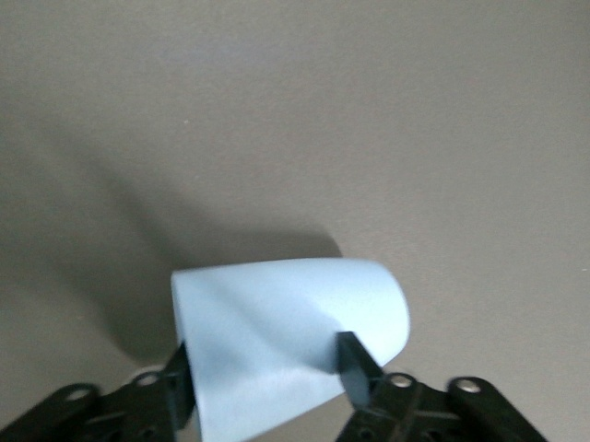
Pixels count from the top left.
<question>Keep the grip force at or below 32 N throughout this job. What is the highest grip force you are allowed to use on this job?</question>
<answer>The highest grip force you may use is 32 N.</answer>
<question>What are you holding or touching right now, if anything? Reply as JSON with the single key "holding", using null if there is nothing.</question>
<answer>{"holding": "pale blue, smooth, cup-like object"}</answer>
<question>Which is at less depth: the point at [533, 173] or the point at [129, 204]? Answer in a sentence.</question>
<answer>The point at [129, 204] sits closer.</answer>
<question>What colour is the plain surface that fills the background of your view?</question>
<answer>Greyish beige</answer>
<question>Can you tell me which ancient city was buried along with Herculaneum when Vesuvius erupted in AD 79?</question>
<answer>Pompeii</answer>
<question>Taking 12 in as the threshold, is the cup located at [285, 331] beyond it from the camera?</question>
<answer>No</answer>
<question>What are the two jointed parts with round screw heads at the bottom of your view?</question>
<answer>Your gripper's fingers</answer>
